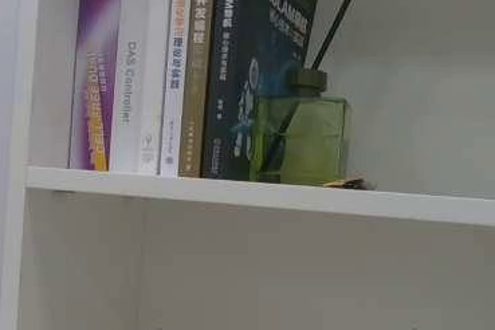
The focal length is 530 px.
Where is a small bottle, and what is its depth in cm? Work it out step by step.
Location: (302, 128)
Edges: (255, 123), (347, 130)
Apparent size = √((347 − 255)² + (130 − 123)²) = 92 px
True size ≈ 8.8 cm
Distance from the camera = focal length × true size ÷ apparent size = 530 × 8.8 ÷ 92 = 50.7 cm
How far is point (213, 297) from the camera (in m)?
0.65
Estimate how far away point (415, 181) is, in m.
0.59
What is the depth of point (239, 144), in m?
0.48
